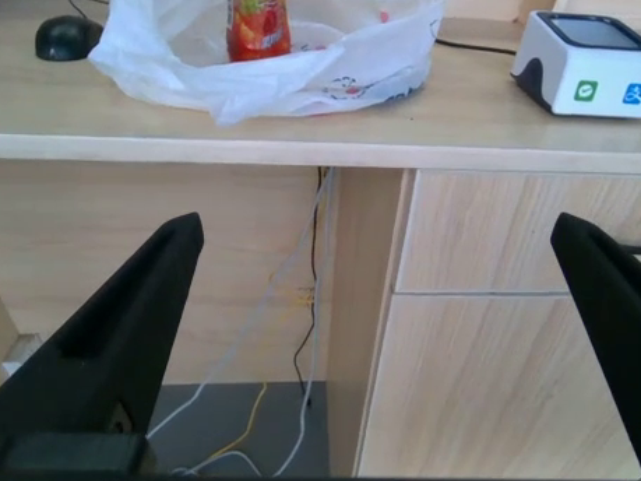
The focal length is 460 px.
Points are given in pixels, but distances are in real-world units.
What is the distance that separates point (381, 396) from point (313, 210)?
478 mm

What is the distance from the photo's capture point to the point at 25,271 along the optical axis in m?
1.06

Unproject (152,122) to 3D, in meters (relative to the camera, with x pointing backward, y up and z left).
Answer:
(-0.363, 0.090, 0.128)

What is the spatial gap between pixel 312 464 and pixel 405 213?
3.086ft

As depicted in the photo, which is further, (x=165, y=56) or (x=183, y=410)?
(x=183, y=410)

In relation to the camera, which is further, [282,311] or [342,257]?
[282,311]

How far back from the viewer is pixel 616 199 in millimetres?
386

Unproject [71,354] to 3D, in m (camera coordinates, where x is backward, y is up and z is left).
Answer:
(-0.085, -0.020, 0.044)

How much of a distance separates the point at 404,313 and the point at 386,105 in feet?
0.68

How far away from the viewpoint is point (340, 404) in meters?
0.85

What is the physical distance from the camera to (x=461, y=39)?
2.071 feet

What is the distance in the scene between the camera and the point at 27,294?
3.623 feet

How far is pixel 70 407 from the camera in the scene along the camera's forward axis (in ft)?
0.24

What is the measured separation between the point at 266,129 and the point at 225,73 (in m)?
0.05

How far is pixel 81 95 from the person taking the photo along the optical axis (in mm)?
409

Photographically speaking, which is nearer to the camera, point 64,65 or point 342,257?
point 64,65

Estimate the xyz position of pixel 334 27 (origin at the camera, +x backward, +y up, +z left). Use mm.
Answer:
(-539, 247, -17)

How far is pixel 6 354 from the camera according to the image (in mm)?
1104

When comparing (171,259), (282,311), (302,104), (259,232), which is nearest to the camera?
(171,259)

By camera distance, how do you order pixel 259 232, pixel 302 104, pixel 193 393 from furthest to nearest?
pixel 193 393
pixel 259 232
pixel 302 104

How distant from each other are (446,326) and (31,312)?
1058mm

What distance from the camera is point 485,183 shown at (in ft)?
1.22

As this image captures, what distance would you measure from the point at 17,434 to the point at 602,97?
0.47m
